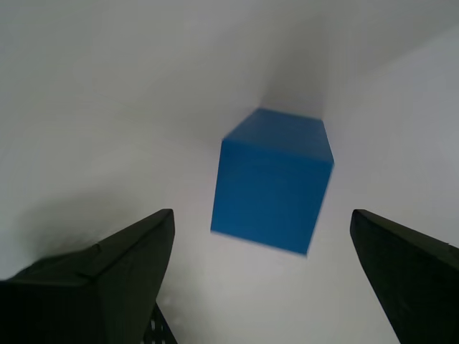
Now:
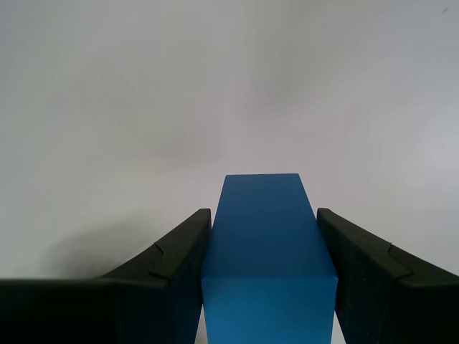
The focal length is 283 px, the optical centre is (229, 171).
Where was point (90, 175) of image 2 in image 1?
[66, 145]
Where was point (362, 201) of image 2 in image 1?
[397, 193]
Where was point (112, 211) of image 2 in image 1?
[91, 187]
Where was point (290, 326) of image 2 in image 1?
moved
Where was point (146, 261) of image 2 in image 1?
on the gripper
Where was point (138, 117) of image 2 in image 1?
[116, 75]
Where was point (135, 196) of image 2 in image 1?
[115, 172]
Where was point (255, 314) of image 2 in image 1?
moved
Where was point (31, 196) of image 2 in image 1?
[5, 166]
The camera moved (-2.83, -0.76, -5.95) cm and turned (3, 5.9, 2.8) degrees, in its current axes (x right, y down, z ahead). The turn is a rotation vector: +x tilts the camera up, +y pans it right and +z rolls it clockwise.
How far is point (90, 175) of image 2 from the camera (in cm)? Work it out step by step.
Match in image 1: (66, 145)
Lens distortion: small
Without the rotation = (66, 145) rotated by (-3, -5.9, -2.8) degrees = (24, 168)
Shift in x = 24 - 90 = -66 px
Pixels from centre = 24 - 229 = -205 px
Depth = (focal length * move right - pixels from centre * move ahead) / shift = (283 * (-2.83) - (-205) * (-5.95)) / (-66) = (-800.89 - 1219.75) / (-66) = -2020.64 / (-66) = 30.6 cm
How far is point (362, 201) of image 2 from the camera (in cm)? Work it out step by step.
Match in image 1: (397, 193)
Lens distortion: small
Without the rotation = (397, 193) rotated by (-3, -5.9, -2.8) degrees = (362, 199)
Shift in y = 199 - 201 = -2 px, too small to triangulate
Depth by eye: about 28.8 cm
